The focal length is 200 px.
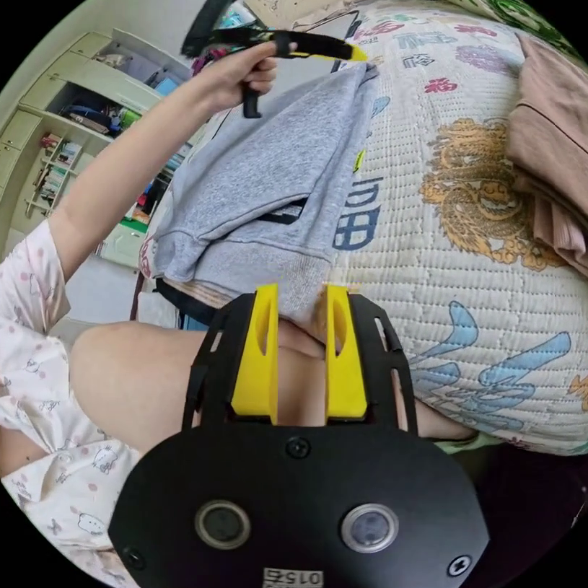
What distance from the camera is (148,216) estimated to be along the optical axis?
2890 mm

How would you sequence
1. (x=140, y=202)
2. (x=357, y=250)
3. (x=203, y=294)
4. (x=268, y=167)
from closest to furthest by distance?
(x=357, y=250)
(x=268, y=167)
(x=203, y=294)
(x=140, y=202)

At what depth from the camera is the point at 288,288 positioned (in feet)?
0.852

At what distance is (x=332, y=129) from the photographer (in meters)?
0.280

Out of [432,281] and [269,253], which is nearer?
[432,281]

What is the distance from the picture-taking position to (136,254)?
262.2 cm

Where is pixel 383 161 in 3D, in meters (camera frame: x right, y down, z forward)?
(0.127, -0.190, 0.240)

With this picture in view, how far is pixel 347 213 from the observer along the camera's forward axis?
25.9 centimetres

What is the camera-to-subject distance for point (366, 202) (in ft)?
0.812

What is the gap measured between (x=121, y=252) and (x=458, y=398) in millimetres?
3695

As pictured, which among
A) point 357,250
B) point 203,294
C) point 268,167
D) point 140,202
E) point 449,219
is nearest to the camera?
point 449,219

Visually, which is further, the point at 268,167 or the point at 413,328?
the point at 268,167

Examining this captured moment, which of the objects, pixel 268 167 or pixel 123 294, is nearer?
pixel 268 167

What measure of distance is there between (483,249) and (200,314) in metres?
0.553

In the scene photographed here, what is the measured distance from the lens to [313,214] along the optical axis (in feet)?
0.893

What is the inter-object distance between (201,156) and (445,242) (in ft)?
2.387

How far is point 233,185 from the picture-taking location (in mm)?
361

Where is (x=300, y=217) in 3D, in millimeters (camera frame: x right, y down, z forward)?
(9, -111, 283)

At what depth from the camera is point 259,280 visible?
29.0cm

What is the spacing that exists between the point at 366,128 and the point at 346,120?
0.157 feet

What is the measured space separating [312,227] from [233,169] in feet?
0.834

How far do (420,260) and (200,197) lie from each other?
1.493 ft

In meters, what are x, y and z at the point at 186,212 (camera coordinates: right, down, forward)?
(-0.267, -0.200, 0.443)
